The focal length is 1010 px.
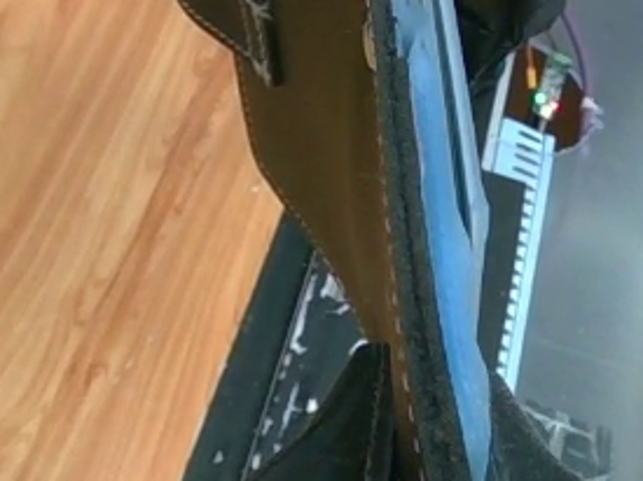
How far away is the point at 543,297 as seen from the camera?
60.1cm

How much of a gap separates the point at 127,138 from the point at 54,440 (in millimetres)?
176

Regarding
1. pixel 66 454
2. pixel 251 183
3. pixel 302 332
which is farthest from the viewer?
pixel 251 183

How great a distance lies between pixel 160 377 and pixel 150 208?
3.80 inches

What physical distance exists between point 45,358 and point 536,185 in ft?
1.044

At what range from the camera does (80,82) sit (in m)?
0.587

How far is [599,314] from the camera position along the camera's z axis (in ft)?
1.987

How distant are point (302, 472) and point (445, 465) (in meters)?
0.014

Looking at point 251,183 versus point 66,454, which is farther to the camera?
point 251,183

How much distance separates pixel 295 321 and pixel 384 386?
43.1 centimetres

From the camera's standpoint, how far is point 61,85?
58.3cm

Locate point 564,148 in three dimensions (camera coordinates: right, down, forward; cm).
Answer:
(16.5, -6.2, 66.9)

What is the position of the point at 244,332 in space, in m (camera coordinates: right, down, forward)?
(-0.039, 0.049, 0.541)

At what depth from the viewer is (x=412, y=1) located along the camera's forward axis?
4.73 inches

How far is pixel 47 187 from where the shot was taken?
0.549 metres

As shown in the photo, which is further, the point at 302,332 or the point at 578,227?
the point at 578,227

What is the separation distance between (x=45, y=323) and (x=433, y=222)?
0.436 meters

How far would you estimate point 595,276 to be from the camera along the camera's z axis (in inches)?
24.44

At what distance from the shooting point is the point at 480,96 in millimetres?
669

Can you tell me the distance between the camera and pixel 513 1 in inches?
21.95

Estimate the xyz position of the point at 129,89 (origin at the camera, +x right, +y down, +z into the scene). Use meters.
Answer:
(-0.107, -0.086, 0.594)

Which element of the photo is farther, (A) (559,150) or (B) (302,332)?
(A) (559,150)

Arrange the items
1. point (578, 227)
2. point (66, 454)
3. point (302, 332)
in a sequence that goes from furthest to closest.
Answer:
point (578, 227) → point (302, 332) → point (66, 454)
